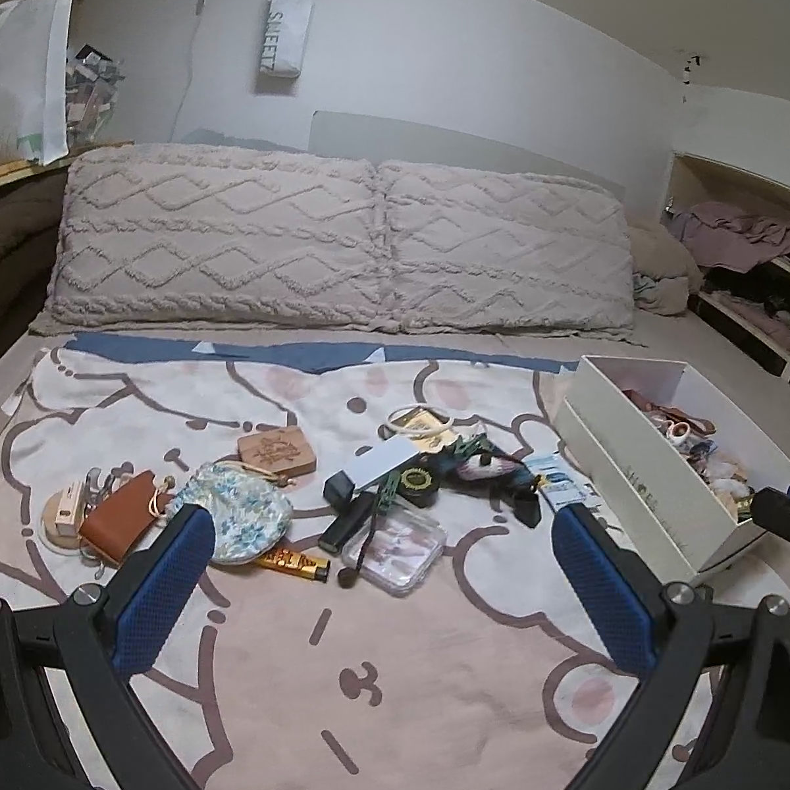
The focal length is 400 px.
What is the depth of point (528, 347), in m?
0.761
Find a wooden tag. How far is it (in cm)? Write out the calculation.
Pixel: (277, 452)
Edges: (241, 461), (311, 447)
Apparent size = √((311 - 241)² + (461 - 447)²) = 71 px
Actual size ≈ 7.6 cm
Depth = focal length × actual size / apparent size = 400 × 7.6 / 71 = 42.8 cm
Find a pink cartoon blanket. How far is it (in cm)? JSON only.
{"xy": [266, 652], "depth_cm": 24.2}
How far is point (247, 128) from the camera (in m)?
0.947
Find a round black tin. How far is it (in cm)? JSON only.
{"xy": [417, 483], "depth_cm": 38.6}
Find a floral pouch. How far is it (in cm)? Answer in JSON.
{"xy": [243, 511], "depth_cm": 33.0}
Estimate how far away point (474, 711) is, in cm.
21.5
